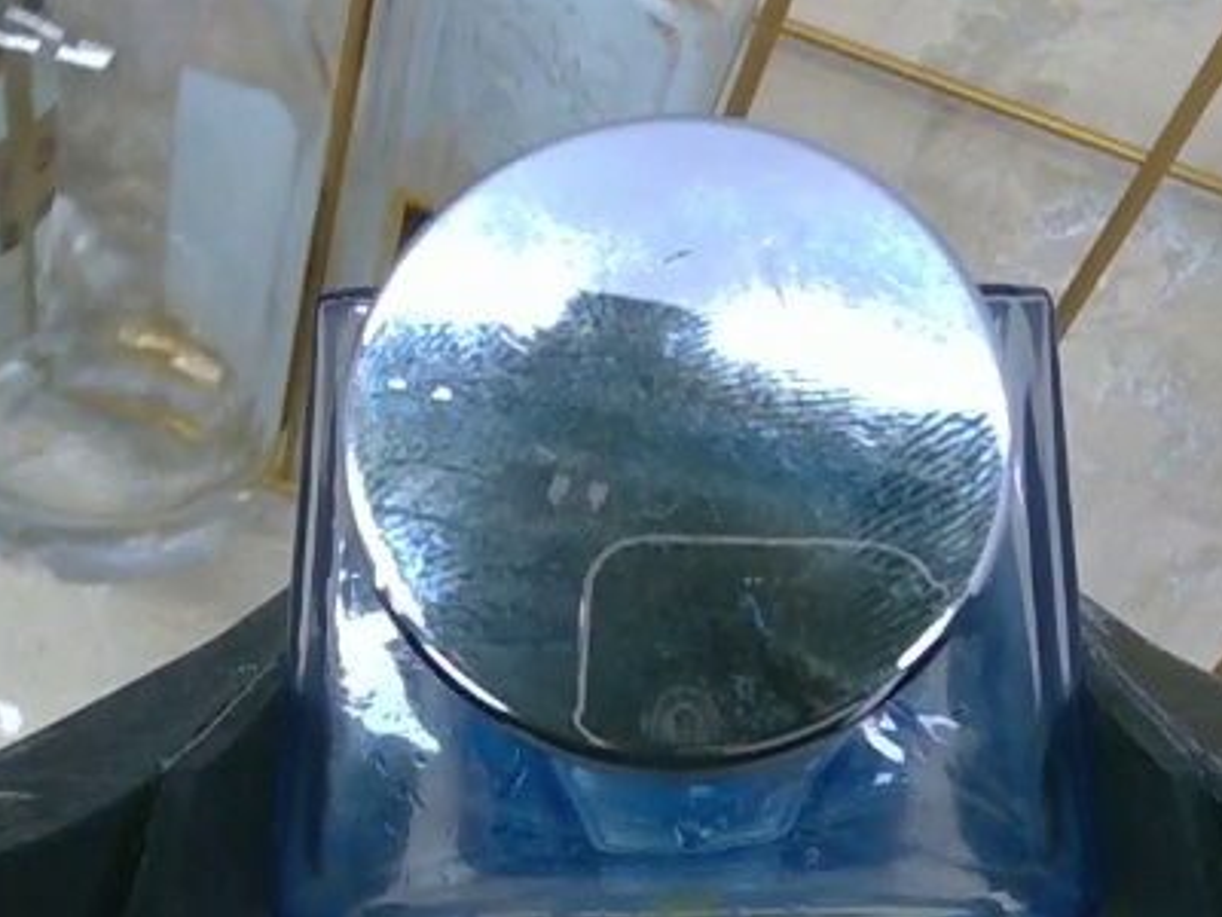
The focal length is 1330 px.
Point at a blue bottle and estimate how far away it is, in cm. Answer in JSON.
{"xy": [682, 741], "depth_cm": 8.5}
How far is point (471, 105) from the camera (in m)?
0.254
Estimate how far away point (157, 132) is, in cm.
26.0
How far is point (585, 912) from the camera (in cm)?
9.5
